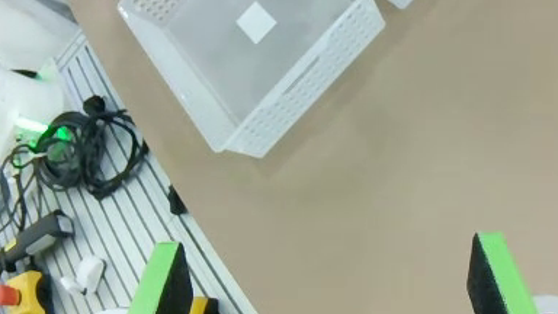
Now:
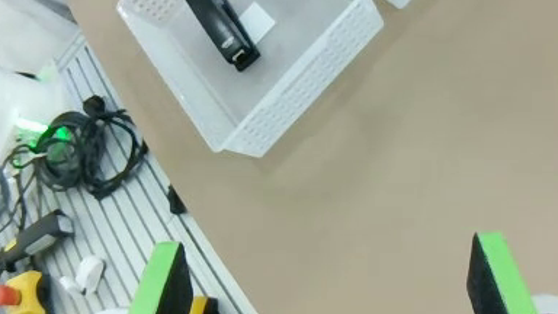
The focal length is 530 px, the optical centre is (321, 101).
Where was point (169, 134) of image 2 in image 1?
[170, 134]
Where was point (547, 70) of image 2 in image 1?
[549, 71]
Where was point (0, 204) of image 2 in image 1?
[0, 204]
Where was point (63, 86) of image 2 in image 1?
[63, 86]
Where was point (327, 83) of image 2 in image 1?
[329, 83]
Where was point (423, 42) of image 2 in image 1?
[425, 43]
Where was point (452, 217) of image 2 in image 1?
[454, 218]
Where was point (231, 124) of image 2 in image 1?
[232, 124]
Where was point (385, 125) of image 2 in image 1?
[387, 126]
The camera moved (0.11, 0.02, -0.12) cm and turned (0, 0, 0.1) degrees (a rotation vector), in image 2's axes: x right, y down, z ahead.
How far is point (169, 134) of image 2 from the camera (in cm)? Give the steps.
In image 1: (170, 134)
Lens distortion: small
Corrected for the turn = (170, 134) rotated by (0, 0, -0.1) degrees = (170, 134)
Disparity in x = 170 - 169 = 1 px, too small to triangulate
Depth by eye ≈ 62.4 cm
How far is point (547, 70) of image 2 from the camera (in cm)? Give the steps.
In image 1: (549, 71)
Lens distortion: too large to triangulate
Depth by eye ≈ 44.5 cm
